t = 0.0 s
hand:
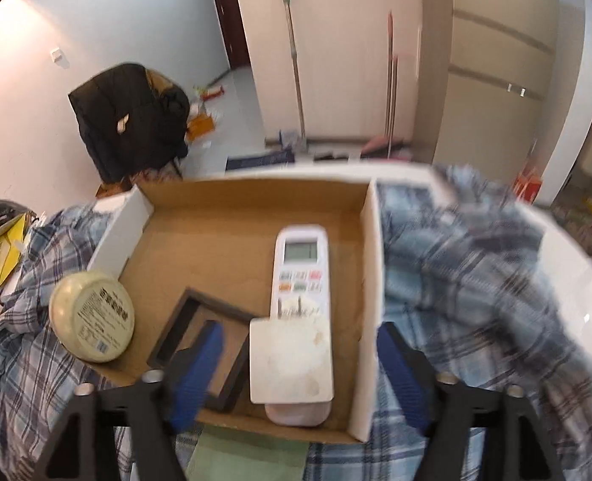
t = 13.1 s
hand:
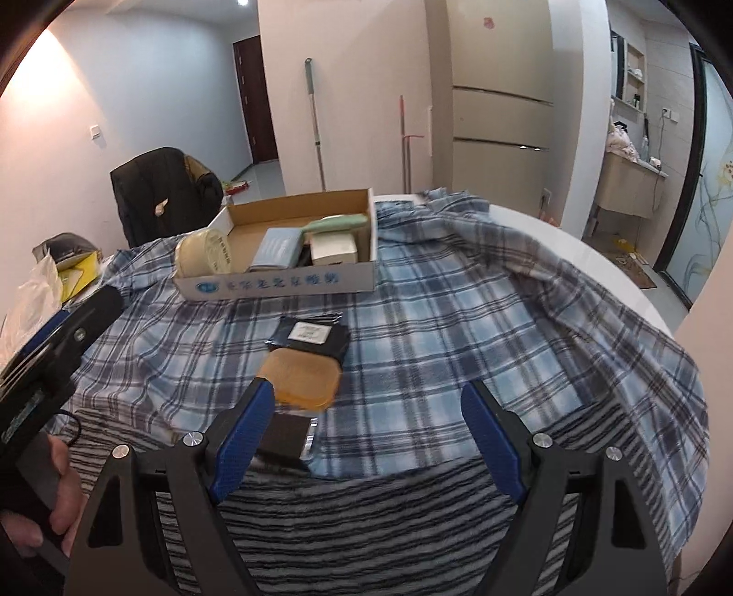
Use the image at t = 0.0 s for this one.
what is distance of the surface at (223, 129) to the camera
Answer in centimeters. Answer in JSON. {"result_cm": 198.5}
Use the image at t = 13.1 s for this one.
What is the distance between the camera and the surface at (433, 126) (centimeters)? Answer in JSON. {"result_cm": 131.6}
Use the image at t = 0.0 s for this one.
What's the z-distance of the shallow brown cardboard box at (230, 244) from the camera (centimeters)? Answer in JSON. {"result_cm": 22.4}
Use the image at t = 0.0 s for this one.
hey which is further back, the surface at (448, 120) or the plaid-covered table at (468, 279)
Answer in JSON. {"result": "surface at (448, 120)"}
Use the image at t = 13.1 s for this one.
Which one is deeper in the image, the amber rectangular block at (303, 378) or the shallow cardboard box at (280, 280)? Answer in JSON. {"result": "shallow cardboard box"}
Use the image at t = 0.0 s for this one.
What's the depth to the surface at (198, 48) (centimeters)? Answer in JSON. {"result_cm": 249.8}
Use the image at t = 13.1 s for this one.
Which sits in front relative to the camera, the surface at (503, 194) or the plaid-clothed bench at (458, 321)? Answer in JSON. {"result": "plaid-clothed bench at (458, 321)"}
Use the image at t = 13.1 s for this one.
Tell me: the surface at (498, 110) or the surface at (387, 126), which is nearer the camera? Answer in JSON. {"result": "surface at (498, 110)"}
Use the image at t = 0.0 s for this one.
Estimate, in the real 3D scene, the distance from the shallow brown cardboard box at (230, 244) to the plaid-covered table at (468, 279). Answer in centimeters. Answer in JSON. {"result_cm": 19.2}
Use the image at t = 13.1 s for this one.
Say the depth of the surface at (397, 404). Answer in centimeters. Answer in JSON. {"result_cm": 19.7}
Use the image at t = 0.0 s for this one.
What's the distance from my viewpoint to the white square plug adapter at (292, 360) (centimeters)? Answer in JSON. {"result_cm": 12.7}
